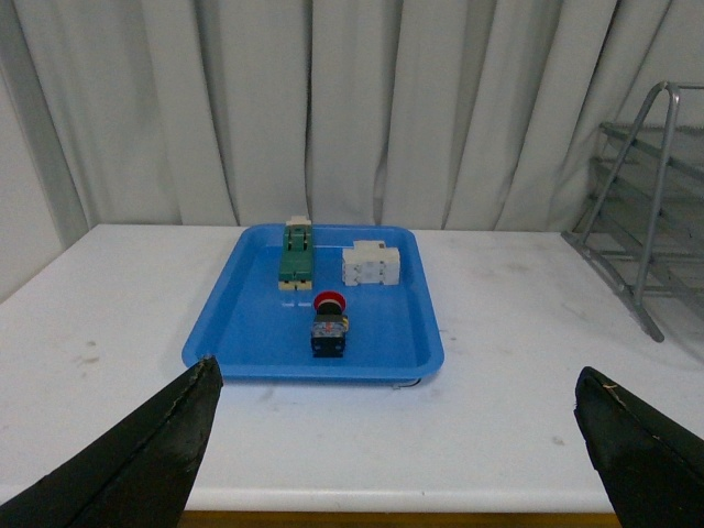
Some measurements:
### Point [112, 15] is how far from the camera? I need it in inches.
approx. 22.5in

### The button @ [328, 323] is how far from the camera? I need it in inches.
approx. 18.9in

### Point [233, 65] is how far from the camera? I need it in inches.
approx. 23.8in

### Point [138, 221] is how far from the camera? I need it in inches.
approx. 29.6in

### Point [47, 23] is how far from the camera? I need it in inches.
approx. 22.6in

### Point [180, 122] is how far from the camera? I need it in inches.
approx. 25.5in

